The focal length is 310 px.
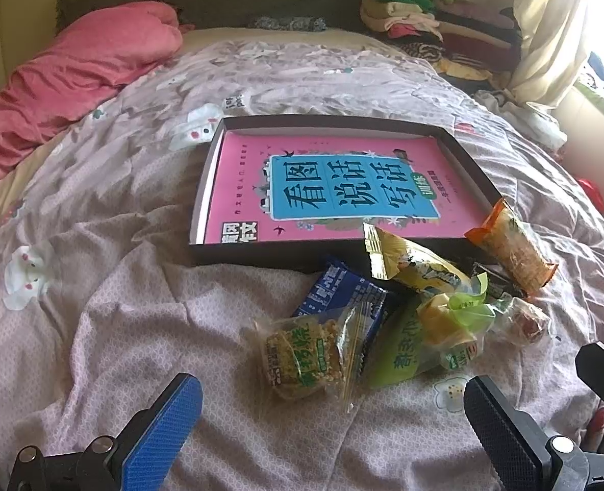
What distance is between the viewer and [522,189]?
1.186ft

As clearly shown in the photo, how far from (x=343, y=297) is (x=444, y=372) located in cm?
9.0

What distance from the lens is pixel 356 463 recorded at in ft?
0.491

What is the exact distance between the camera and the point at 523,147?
49.7 centimetres

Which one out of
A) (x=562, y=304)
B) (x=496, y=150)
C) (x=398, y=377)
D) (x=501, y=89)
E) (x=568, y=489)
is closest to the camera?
(x=568, y=489)

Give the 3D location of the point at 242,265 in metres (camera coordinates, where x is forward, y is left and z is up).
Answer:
(0.232, 0.045, -0.014)

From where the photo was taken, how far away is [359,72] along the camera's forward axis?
72.6 cm

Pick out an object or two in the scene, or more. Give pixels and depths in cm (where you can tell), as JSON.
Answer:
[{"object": "blue packet", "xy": [343, 294], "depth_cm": 21.0}, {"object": "dark shallow tray", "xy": [470, 164], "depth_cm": 34.2}, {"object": "orange biscuit pack", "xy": [516, 248], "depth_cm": 21.4}, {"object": "yellow bar", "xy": [413, 263], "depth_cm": 17.6}, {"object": "pink duvet", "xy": [63, 85]}, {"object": "green pack", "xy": [404, 350], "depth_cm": 18.8}]

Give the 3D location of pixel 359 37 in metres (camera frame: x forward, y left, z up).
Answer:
(1.406, -0.269, 1.133)

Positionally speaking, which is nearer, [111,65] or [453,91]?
[111,65]

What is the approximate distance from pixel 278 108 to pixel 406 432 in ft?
1.563

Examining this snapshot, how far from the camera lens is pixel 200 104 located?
1.544ft

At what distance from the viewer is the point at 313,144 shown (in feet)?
1.255

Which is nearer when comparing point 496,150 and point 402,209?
point 402,209

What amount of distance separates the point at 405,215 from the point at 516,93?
163.8 cm

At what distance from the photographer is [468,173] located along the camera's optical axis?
34.5 cm

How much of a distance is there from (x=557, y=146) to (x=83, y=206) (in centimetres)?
171.3

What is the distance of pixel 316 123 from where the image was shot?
0.392m
